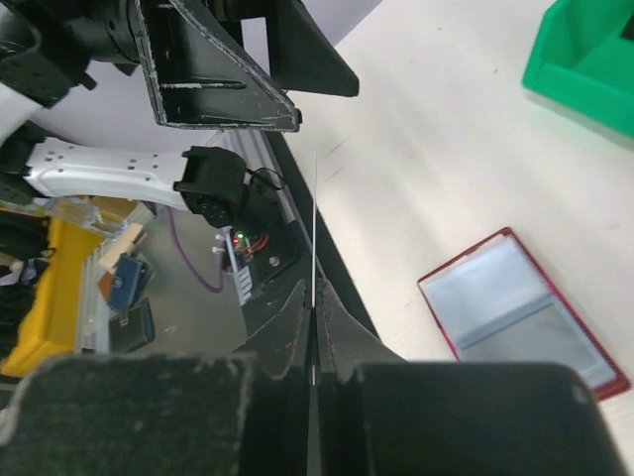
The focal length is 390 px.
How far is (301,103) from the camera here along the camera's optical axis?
26.06 inches

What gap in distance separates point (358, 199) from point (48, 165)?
0.38 metres

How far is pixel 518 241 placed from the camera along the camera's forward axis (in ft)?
1.16

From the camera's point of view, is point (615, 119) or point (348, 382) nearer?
point (348, 382)

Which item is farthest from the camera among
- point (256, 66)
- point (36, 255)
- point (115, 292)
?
point (36, 255)

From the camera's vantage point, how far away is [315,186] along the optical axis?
0.56 meters

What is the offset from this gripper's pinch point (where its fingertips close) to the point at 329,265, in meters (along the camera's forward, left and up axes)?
(0.338, -0.016, -0.010)

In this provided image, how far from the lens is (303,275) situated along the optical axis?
0.50m

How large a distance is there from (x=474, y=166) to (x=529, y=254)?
12.0 centimetres

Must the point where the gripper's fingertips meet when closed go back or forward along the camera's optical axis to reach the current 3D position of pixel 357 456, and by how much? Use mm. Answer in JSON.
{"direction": "back", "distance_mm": 113}

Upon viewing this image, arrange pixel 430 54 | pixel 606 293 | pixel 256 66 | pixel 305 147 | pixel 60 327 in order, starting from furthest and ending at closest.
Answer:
pixel 60 327, pixel 305 147, pixel 430 54, pixel 606 293, pixel 256 66

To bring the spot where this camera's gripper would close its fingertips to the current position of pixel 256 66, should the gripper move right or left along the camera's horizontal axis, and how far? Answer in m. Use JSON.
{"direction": "left", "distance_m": 0.032}

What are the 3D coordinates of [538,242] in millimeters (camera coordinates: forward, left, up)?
(347, -200, 1)

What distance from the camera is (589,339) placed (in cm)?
29.0

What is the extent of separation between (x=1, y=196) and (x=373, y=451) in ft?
2.00

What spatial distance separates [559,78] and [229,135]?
57.3 cm

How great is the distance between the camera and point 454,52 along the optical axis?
0.50 meters

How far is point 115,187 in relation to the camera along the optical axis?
0.47 metres

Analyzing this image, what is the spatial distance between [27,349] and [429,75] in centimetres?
243.0

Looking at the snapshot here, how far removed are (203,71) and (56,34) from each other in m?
0.15

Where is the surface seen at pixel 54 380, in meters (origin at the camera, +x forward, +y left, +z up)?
(0.033, 0.022, -0.012)

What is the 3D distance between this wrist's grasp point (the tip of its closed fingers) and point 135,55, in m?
0.23

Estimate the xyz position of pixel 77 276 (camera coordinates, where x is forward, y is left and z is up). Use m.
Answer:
(2.383, 1.495, -0.206)

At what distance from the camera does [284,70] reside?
0.29 m

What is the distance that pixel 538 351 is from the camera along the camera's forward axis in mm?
306

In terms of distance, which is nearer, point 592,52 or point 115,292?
point 592,52

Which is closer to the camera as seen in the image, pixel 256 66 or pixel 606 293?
pixel 256 66
